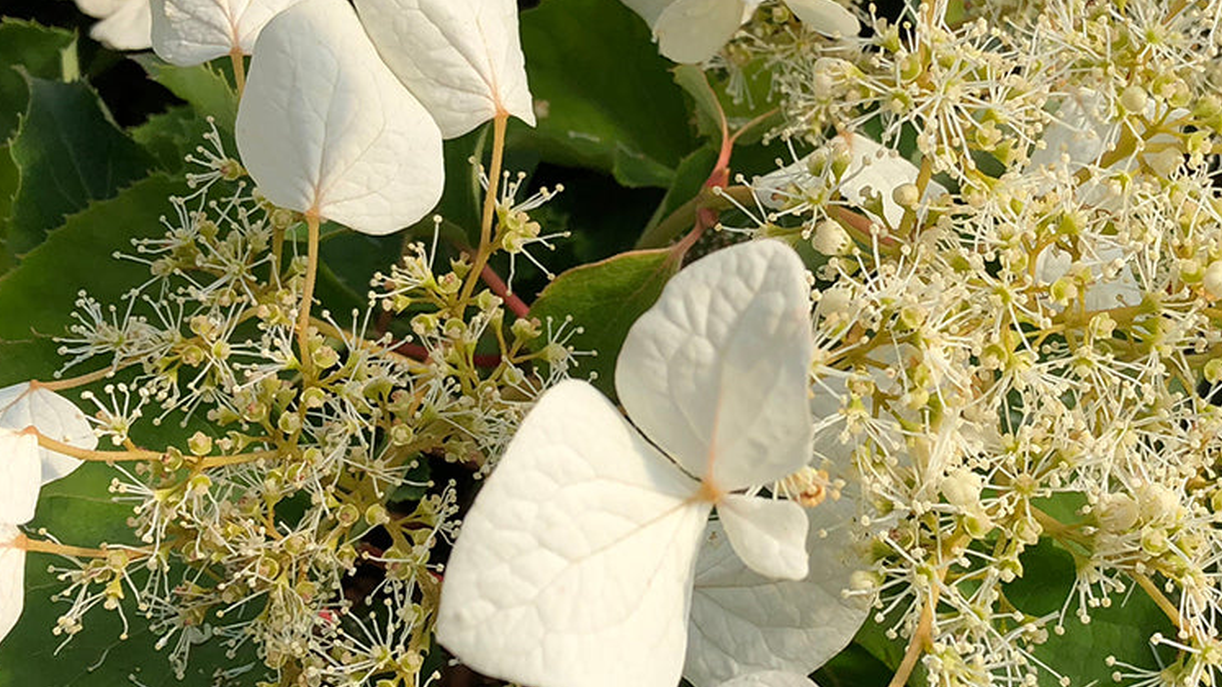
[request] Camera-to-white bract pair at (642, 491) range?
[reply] Roughly 22.4 cm.
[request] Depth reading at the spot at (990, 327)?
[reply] Roughly 24.3 cm.
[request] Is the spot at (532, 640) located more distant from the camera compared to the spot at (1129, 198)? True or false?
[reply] False.
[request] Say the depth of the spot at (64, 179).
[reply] Roughly 34.6 cm.
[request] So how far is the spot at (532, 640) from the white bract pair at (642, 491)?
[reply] Roughly 2.0 cm.
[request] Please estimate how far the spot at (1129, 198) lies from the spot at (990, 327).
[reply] Roughly 2.1 cm.
